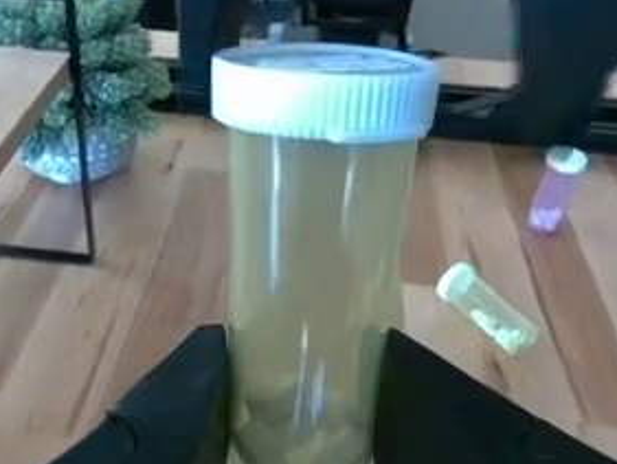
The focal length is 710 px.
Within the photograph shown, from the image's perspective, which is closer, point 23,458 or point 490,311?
point 23,458

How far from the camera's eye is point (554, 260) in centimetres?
51.6

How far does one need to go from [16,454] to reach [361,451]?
300 mm

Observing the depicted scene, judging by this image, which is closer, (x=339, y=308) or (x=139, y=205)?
(x=339, y=308)

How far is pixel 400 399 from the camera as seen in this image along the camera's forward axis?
0.088 metres

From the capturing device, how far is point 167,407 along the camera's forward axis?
75mm

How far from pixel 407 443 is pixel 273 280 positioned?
25 mm

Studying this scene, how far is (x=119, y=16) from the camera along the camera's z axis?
1.602ft

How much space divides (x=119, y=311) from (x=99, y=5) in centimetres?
20.8

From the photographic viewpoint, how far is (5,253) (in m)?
0.464

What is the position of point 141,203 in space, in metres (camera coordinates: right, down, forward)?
(-0.127, -0.021, 0.528)

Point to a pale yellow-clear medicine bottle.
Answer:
(319, 278)

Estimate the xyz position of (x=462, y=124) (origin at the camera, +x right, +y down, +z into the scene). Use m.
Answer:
(0.133, -0.094, 0.640)

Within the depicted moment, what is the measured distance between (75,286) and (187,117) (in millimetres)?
241

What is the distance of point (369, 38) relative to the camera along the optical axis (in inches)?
24.03

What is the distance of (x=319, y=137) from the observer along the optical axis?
79 millimetres

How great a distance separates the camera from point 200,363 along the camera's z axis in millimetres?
89

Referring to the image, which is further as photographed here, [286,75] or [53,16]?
[53,16]
